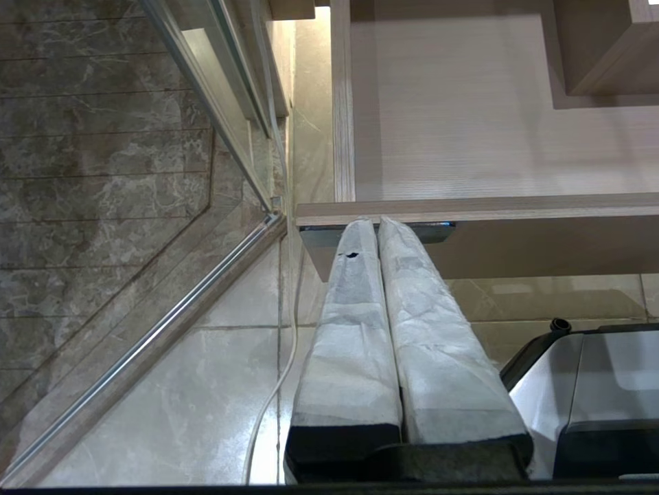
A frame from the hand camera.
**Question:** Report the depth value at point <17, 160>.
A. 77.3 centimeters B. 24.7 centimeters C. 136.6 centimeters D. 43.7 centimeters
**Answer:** A

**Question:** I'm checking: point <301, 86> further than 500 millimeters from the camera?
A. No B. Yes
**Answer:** B

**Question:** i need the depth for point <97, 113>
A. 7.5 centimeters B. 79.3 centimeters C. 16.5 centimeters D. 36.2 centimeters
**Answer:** B

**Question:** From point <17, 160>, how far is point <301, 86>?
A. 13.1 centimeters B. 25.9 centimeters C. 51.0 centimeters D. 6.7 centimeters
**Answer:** C

